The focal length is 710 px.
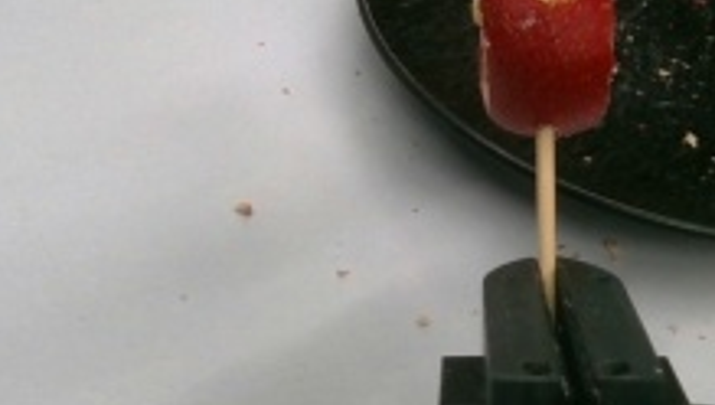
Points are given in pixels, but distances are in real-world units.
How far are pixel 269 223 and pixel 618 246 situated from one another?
0.093 m

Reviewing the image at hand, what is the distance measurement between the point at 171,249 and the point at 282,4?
0.347 feet

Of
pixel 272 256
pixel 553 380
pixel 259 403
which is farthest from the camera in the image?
pixel 272 256

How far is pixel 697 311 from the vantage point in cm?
16.9

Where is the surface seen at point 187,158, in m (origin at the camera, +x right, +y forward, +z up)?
(-0.045, 0.204, 0.011)

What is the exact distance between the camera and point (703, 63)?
0.224 metres

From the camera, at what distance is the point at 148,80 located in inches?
8.87

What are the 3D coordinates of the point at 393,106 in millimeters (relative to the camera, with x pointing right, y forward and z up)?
(12, 219, 29)

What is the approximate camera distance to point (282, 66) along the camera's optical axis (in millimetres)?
230

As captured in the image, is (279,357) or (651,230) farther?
(651,230)

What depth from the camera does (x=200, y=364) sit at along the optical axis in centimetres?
16.2

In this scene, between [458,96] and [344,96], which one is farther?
[344,96]

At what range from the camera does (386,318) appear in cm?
16.9

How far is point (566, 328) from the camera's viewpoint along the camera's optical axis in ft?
0.273

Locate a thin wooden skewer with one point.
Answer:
(543,194)

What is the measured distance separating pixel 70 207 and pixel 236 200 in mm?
40

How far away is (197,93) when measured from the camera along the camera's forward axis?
22.1cm

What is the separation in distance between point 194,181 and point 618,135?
117 millimetres
